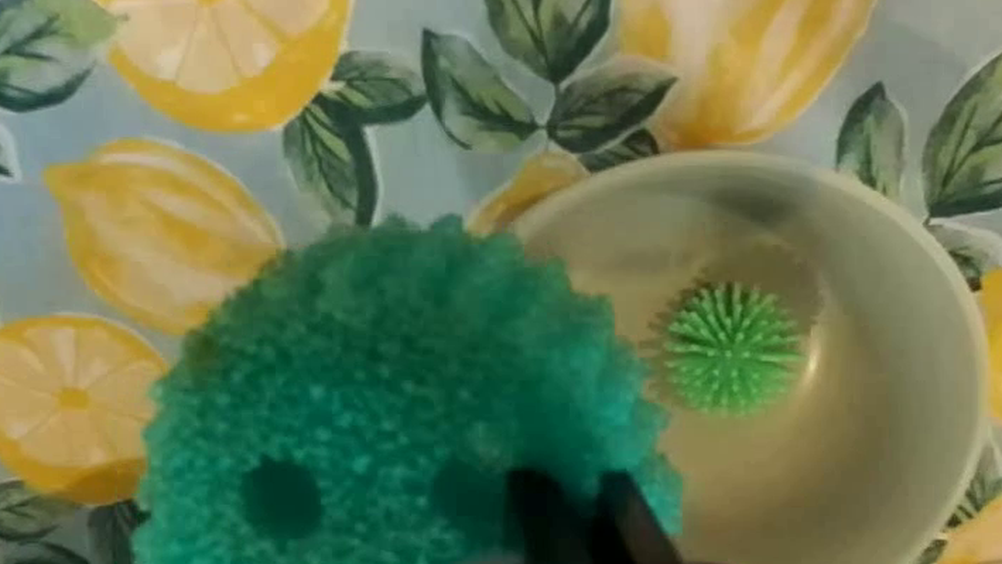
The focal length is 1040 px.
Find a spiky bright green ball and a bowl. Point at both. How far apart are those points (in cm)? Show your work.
Spiky bright green ball: at (729, 351), depth: about 31.7 cm
Bowl: at (898, 373), depth: about 30.5 cm
Gap in the image plane: about 4.6 cm
Depth gap = 31.7 - 30.5 = 1.2 cm
Straight-line distance = sqrt(gap in the image plane^2 + depth gap^2) = sqrt(4.6^2 + 1.2^2) = 4.8 cm
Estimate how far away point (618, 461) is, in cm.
16.5
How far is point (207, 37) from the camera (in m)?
0.31
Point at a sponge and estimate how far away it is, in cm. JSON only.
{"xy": [359, 386], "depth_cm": 16.5}
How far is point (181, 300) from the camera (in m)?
0.35
